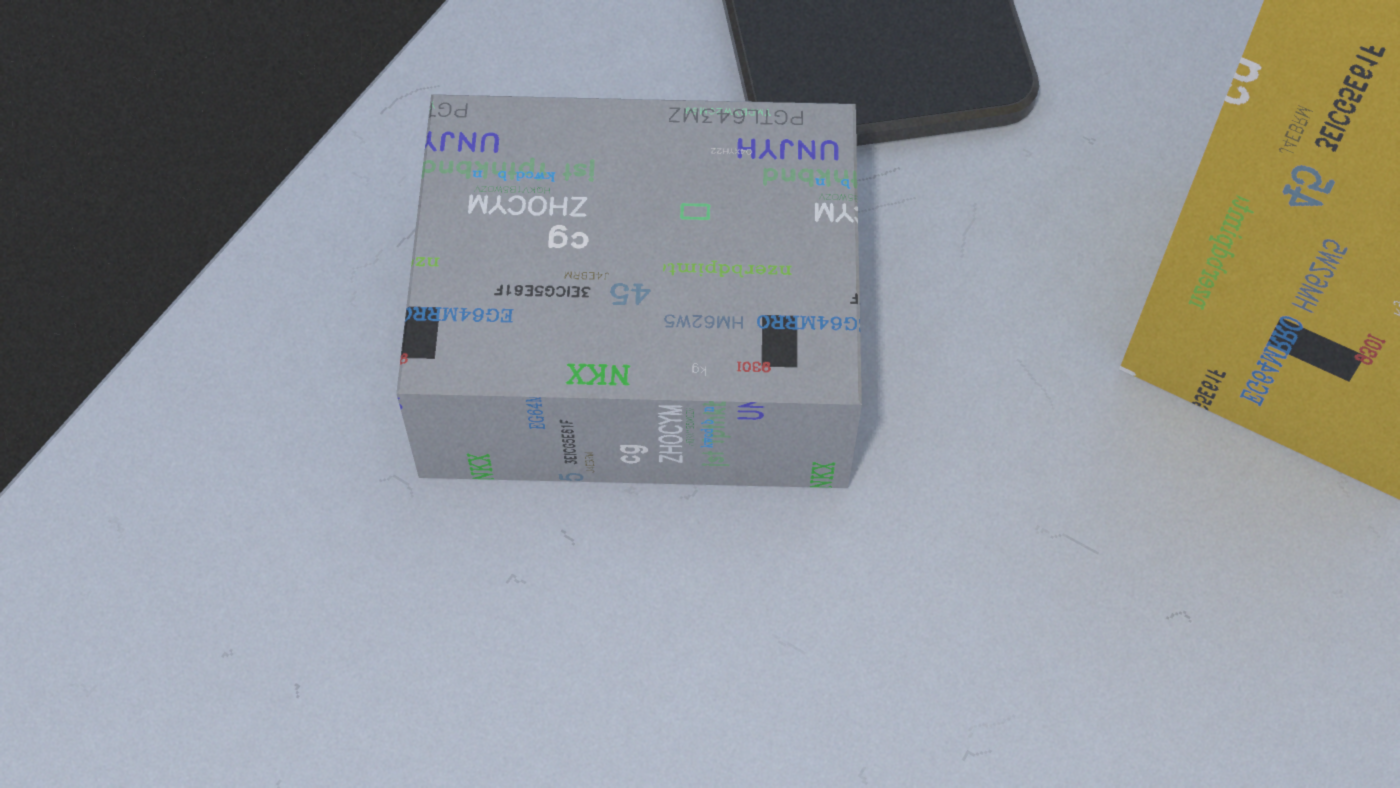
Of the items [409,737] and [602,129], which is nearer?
[409,737]

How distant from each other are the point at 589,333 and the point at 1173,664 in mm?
152

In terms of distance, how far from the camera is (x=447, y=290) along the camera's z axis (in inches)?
17.07

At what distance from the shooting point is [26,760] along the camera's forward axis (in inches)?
16.65

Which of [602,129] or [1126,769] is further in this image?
[602,129]

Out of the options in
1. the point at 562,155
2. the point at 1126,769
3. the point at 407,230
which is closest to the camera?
the point at 1126,769

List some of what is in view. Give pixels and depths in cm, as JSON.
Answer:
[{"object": "box", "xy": [635, 292], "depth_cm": 43.4}]

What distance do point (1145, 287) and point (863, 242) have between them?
7.2cm

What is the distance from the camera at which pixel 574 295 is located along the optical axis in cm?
43.3

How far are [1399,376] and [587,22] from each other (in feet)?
0.77

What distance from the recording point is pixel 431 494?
456 mm

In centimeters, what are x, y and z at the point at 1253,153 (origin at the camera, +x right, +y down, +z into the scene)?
(11.2, -4.9, 38.8)

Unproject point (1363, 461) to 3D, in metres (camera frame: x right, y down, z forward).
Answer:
(0.156, 0.016, 0.451)

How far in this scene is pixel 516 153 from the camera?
45.2 centimetres

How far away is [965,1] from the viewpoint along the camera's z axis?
0.52m

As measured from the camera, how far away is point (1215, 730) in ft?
1.40

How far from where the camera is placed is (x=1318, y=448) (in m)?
0.46

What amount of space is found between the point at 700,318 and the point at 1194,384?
12.4cm
